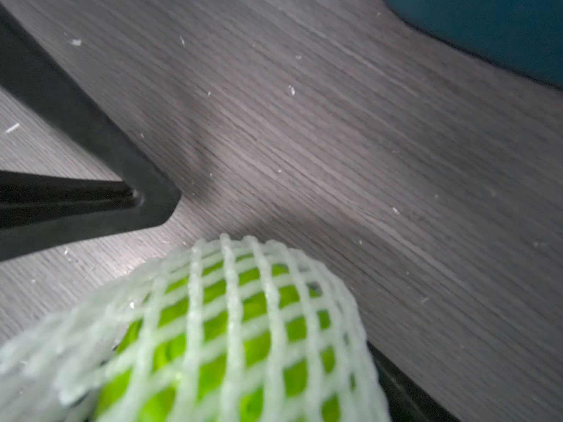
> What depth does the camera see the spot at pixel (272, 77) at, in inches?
4.4
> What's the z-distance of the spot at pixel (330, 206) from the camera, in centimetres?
10.8
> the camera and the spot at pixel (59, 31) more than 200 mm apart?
no
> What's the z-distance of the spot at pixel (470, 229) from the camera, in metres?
0.108
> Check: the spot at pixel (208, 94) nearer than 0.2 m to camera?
yes
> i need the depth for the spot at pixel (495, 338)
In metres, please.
0.105
